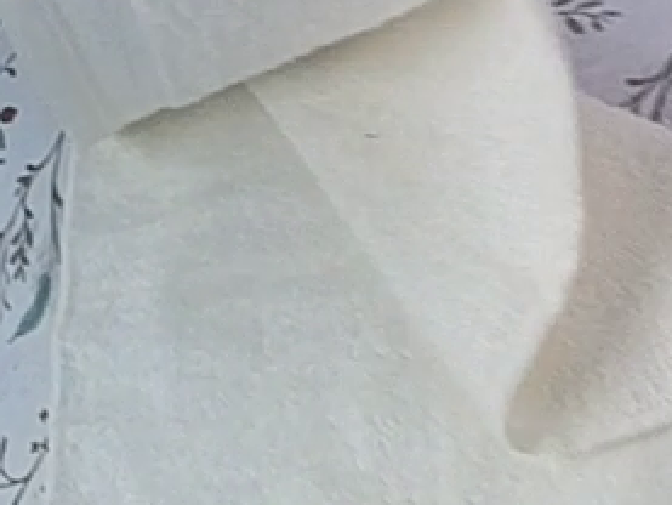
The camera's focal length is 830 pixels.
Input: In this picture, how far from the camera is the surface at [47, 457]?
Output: 9.2 in
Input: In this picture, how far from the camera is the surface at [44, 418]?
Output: 9.6 in
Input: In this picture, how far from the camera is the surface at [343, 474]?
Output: 7.5 in
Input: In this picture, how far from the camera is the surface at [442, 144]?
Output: 7.5 in
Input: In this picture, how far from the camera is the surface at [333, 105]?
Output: 8.3 in
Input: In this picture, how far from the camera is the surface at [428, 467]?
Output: 7.1 in
